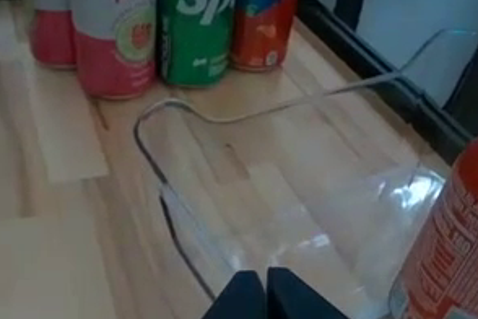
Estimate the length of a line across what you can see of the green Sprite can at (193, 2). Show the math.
True size ≈ 5.7 cm
Edge pixels: (160, 2), (233, 2)
Apparent size = 233 - 160 = 73 px
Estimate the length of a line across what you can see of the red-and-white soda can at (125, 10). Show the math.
True size ≈ 6.0 cm
Edge pixels: (73, 10), (155, 10)
Apparent size = 155 - 73 = 82 px
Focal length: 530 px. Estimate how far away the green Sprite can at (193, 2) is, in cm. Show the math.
Depth = focal length · true size / apparent size = 530 · 5.7 / 73 = 41.4 cm
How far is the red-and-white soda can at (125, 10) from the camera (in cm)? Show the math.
Depth = focal length · true size / apparent size = 530 · 6.0 / 82 = 38.8 cm
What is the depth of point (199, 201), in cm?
36.0
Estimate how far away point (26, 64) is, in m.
0.473
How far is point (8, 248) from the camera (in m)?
0.321
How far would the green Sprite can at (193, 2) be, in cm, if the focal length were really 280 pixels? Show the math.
Depth = focal length · true size / apparent size = 280 · 5.7 / 73 = 21.9 cm
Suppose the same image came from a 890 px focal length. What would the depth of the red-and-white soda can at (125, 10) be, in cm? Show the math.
Depth = focal length · true size / apparent size = 890 · 6.0 / 82 = 65.1 cm
